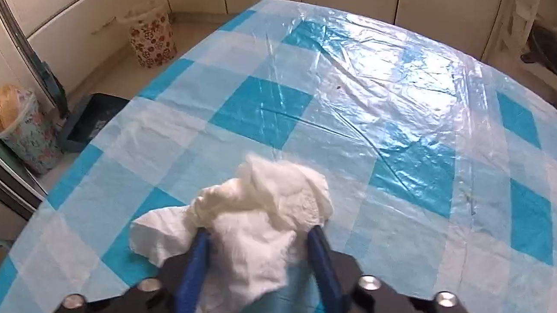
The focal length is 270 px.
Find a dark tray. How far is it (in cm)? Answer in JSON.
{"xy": [96, 116], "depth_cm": 85.9}
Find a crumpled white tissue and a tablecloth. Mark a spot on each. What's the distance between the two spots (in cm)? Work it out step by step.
Crumpled white tissue: at (255, 226), depth ~ 11.0 cm
Tablecloth: at (432, 140), depth ~ 15.4 cm
Gap in the image plane ~ 12.8 cm
Depth gap = 15.4 - 11.0 = 4.4 cm
Straight-line distance = sqrt(gap in the image plane**2 + depth gap**2) = sqrt(12.8**2 + 4.4**2) = 13.5 cm
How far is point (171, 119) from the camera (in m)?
0.181
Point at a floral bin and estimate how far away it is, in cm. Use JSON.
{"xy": [153, 38], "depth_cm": 90.9}
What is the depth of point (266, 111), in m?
0.179
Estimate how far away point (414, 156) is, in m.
0.149
